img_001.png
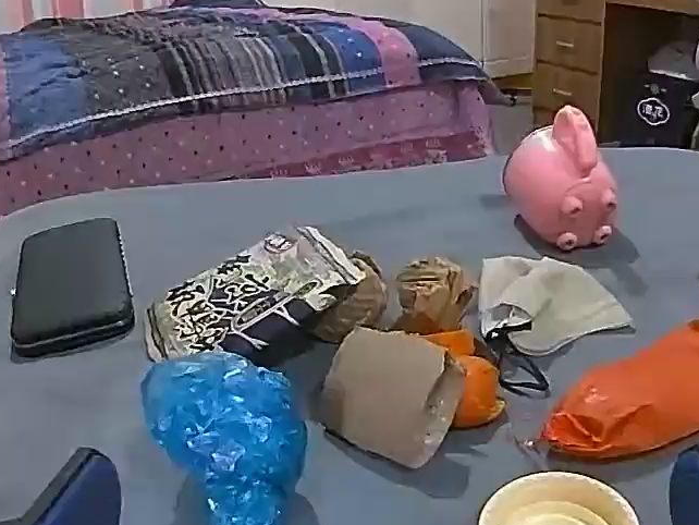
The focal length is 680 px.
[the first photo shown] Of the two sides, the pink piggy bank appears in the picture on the right.
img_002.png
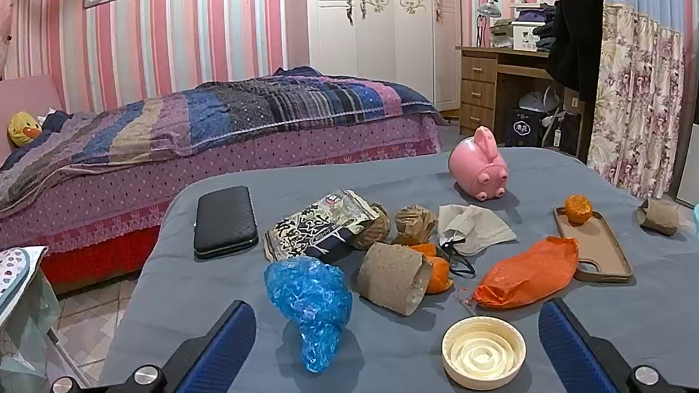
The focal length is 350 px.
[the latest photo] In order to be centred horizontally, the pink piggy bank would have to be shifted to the left.
